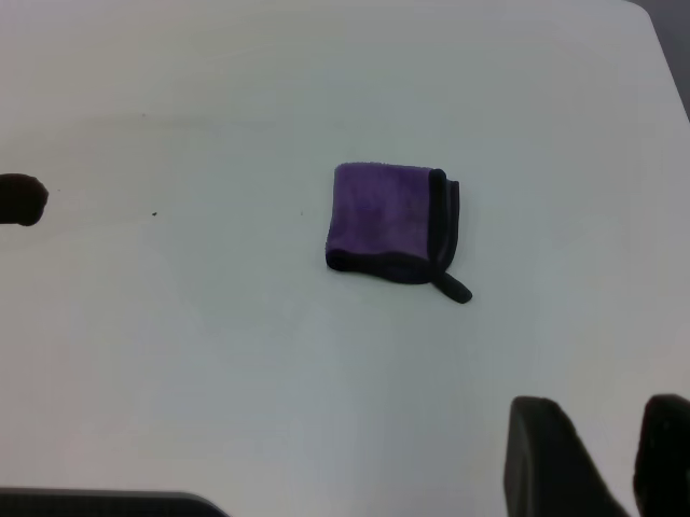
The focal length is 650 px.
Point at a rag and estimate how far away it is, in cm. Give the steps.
Location: (390, 221)
Edges: (330, 222), (458, 237)
Apparent size = √((458 - 330)² + (237 - 222)²) = 129 px
Actual size ≈ 11.2 cm
Distance = focal length · actual size / apparent size = 650 · 11.2 / 129 = 56.4 cm
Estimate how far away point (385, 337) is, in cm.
52.7
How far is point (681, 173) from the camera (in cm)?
62.3
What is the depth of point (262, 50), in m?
0.714
